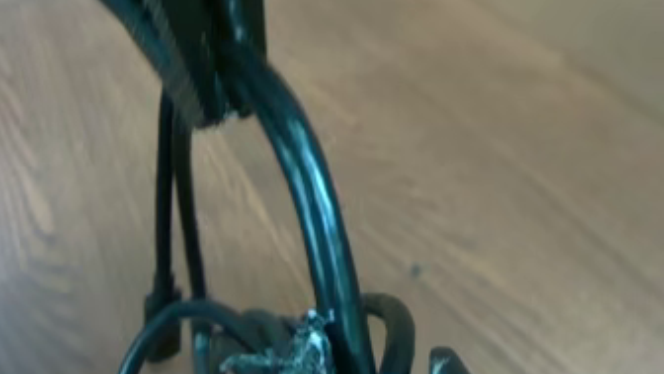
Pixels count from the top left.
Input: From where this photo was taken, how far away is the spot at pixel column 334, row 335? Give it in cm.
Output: 10
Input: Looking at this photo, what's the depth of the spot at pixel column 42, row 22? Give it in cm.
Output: 82
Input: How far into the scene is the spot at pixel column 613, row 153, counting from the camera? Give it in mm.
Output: 569
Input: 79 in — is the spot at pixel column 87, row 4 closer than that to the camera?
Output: yes
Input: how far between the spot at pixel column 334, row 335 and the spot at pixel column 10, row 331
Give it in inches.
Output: 18
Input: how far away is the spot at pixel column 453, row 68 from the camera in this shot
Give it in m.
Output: 0.69
